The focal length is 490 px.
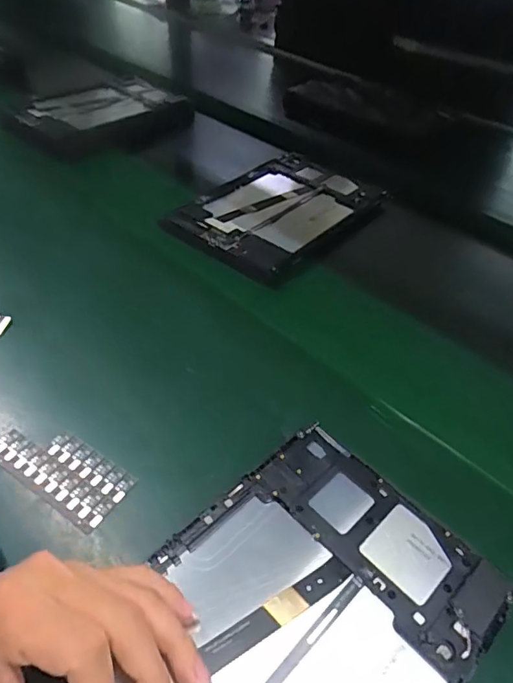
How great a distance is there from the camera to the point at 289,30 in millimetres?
1024

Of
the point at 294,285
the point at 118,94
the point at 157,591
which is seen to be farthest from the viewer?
the point at 118,94

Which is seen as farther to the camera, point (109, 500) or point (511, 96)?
point (511, 96)

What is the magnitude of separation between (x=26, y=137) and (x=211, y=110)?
28.1cm

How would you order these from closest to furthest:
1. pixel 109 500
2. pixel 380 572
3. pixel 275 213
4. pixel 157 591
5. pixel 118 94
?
1. pixel 157 591
2. pixel 380 572
3. pixel 109 500
4. pixel 275 213
5. pixel 118 94

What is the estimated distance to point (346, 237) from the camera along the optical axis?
57.0 cm

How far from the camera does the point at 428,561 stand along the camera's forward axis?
0.269 meters

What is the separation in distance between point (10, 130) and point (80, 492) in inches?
24.20

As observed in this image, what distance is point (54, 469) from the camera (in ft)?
1.054

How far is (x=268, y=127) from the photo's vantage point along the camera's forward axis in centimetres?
75.3

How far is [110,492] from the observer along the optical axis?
1.023 feet

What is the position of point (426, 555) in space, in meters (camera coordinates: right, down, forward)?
(0.094, 0.118, 0.271)

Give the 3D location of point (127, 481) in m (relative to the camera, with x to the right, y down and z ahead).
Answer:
(-0.084, 0.092, 0.317)

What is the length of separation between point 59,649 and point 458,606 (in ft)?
0.631

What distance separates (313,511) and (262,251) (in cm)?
27.7

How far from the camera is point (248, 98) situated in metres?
1.175

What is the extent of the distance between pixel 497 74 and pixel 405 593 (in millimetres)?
812

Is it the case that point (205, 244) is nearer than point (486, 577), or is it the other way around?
point (486, 577)

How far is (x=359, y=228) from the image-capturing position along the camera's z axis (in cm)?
58.5

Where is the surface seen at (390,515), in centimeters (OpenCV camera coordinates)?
(7.8, 10.1, 28.6)

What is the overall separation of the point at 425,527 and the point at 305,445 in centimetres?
8.5

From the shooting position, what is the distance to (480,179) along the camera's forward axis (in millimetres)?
819

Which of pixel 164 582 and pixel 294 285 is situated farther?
pixel 294 285
